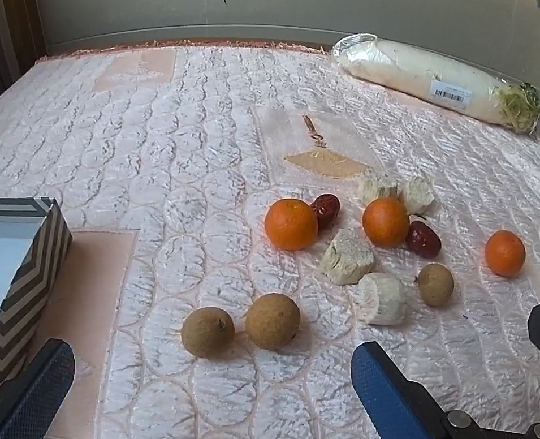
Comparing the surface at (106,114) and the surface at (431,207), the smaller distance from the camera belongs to the surface at (431,207).
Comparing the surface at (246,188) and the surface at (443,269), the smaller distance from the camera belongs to the surface at (443,269).
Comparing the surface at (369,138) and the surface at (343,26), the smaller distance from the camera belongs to the surface at (369,138).
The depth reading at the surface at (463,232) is 0.250 m.
